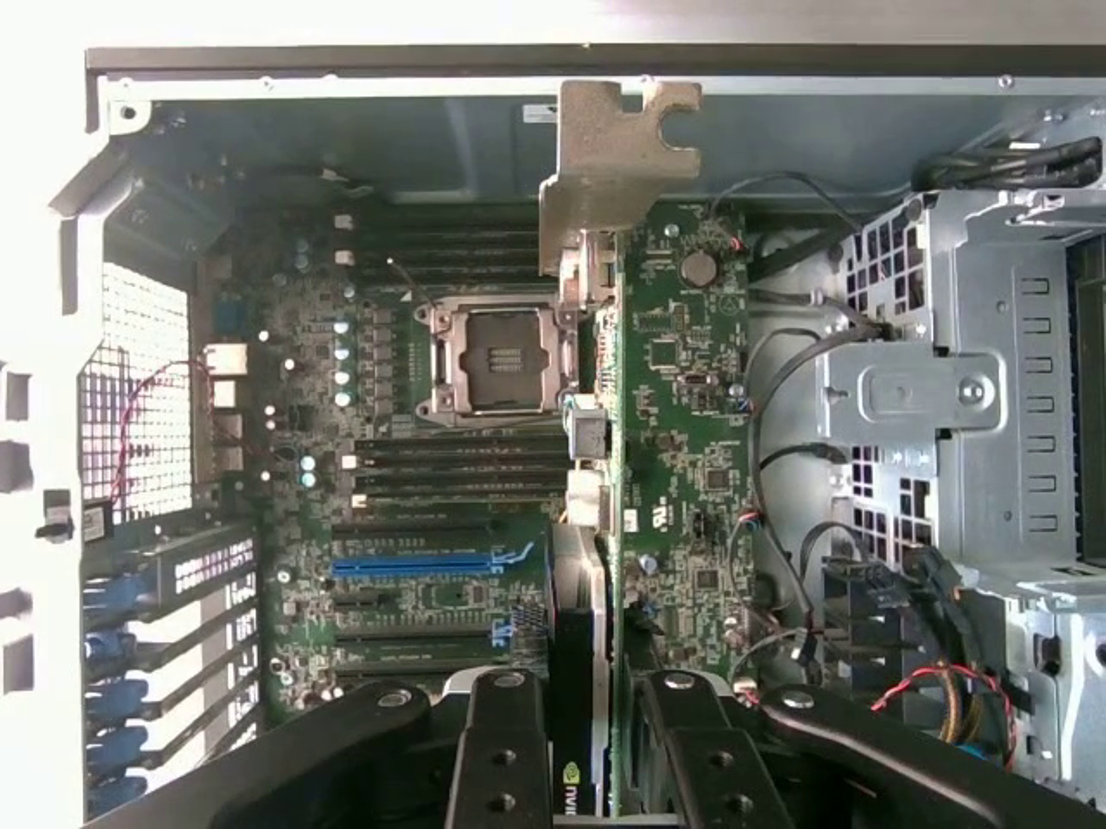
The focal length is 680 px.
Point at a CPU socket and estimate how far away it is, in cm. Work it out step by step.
Pixel: (502, 353)
Edges: (433, 361), (577, 358)
Size in pixels = √((577 - 433)² + (361 - 358)²) = 144 px
Physical size ≈ 8.2 cm
Depth = focal length · physical size / size in pixels = 680 · 8.2 / 144 = 38.7 cm
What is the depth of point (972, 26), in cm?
25.6
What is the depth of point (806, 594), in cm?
36.7
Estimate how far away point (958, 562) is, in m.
0.317
